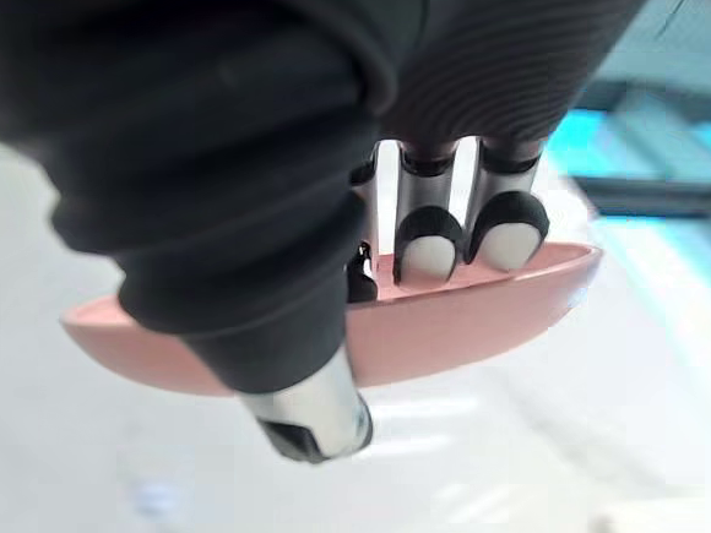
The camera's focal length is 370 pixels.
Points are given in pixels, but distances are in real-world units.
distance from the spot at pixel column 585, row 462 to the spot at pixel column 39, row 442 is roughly seventy-two centimetres
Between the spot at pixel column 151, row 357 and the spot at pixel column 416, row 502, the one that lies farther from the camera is the spot at pixel column 416, row 502.
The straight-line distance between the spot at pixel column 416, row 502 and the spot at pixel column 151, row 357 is forty-six centimetres.
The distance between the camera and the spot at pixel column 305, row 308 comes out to six centimetres.
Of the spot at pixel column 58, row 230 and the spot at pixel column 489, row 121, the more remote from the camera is the spot at pixel column 489, row 121.
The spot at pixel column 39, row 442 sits forty-two centimetres from the camera.
